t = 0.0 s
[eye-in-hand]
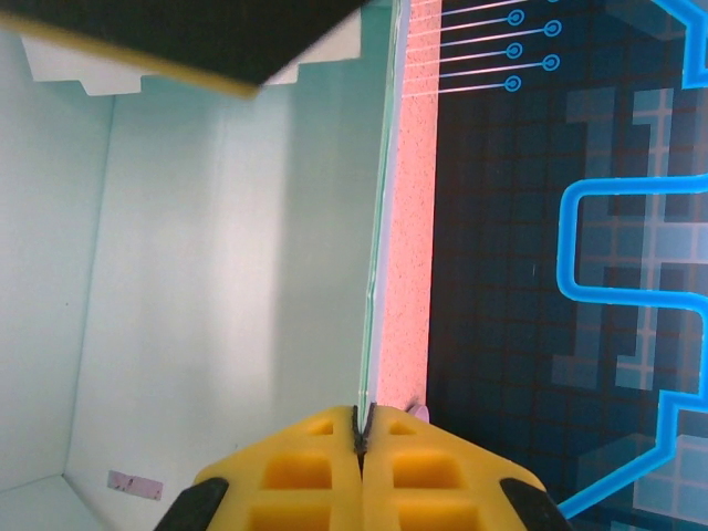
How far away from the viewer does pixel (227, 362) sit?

16.9 cm

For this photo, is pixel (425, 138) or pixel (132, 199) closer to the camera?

Pixel (132, 199)

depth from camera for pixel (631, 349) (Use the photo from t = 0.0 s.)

45.5 cm

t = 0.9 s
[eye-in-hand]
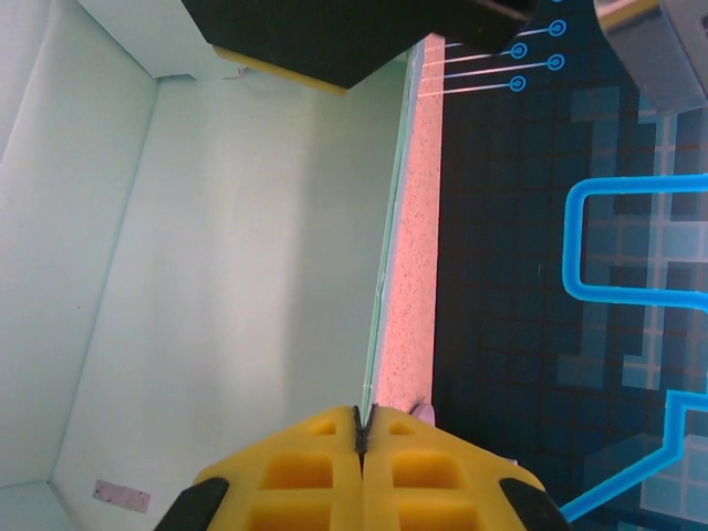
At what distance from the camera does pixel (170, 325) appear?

18.8 cm

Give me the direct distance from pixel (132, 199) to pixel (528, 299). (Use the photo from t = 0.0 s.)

43.1 cm

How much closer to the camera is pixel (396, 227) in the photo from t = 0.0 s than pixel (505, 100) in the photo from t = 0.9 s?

8.9 cm

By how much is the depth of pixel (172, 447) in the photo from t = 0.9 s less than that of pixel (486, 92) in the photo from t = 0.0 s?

32.3 cm

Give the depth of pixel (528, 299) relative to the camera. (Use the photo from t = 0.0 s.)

49.5 cm

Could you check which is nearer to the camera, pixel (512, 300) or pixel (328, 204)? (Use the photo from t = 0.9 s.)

Pixel (328, 204)

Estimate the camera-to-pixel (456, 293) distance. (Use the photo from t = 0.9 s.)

53.0 cm

